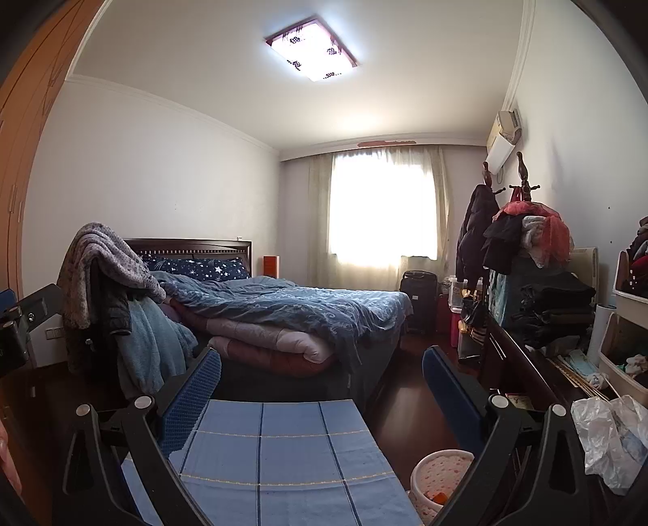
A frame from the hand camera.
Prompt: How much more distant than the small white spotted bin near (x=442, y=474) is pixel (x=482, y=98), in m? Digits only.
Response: 1.07

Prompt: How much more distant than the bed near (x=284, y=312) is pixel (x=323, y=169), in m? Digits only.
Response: 2.63

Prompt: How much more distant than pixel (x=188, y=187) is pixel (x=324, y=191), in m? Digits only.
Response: 1.19

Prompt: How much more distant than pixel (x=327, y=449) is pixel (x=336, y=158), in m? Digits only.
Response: 2.94

